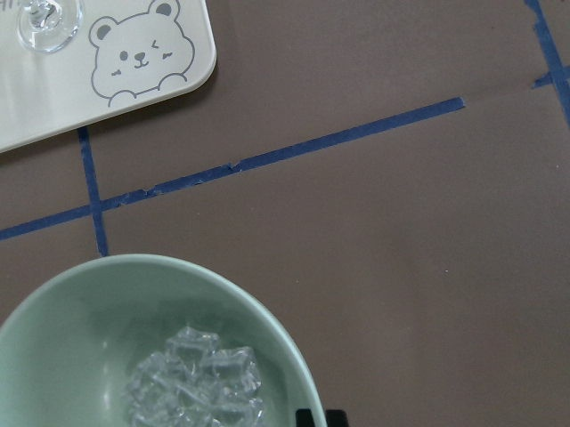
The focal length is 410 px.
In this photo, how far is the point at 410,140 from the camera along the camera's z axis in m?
0.330

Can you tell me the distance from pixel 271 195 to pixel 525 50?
0.758 feet

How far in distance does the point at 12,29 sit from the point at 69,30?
0.068m

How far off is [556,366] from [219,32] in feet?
1.250

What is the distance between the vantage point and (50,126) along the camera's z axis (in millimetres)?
388

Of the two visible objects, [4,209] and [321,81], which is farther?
[4,209]

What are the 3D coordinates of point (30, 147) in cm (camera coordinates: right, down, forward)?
(-24.4, -6.2, 39.3)

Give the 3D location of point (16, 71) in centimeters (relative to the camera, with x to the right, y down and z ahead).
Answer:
(-26.6, -13.9, 40.4)

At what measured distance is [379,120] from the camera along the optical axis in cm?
33.6

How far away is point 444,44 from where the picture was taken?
333 millimetres

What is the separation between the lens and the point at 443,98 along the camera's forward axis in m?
0.329

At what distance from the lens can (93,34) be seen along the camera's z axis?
39.4 centimetres

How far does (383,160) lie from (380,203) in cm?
3.5

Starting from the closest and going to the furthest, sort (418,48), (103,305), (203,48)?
(103,305) < (418,48) < (203,48)

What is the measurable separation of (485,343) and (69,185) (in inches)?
14.82

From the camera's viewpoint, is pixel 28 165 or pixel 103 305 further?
pixel 28 165

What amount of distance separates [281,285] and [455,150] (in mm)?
174

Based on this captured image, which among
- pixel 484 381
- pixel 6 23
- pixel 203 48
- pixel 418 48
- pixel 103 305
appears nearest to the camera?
pixel 103 305

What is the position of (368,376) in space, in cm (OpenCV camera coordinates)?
(6.3, 12.7, 31.7)

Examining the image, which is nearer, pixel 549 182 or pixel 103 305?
pixel 103 305

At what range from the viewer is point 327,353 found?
0.324 m

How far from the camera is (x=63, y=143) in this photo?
15.23 inches

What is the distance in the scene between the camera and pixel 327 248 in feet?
1.093
